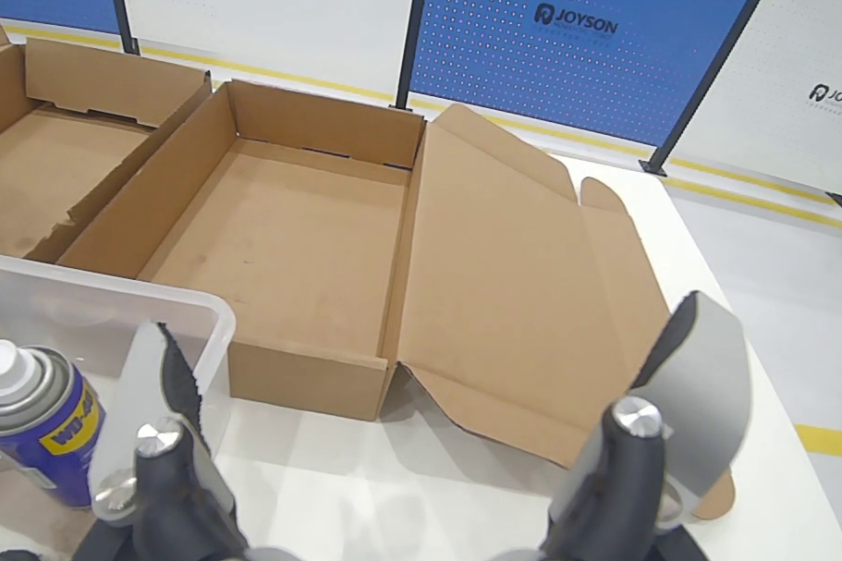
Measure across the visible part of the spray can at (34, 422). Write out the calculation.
Real size: about 4.4 cm
Edge pixels: (7, 456), (77, 369)
Size in the image = sqrt((77 - 7)^2 + (456 - 369)^2) = 112 px
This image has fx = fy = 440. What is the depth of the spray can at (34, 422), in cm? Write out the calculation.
Depth = focal length * real size / size in the image = 440 * 4.4 / 112 = 17.3 cm
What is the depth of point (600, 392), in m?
0.33
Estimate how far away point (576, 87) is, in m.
2.24
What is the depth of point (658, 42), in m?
2.03
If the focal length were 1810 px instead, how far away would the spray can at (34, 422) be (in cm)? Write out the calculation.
Depth = focal length * real size / size in the image = 1810 * 4.4 / 112 = 71.1 cm
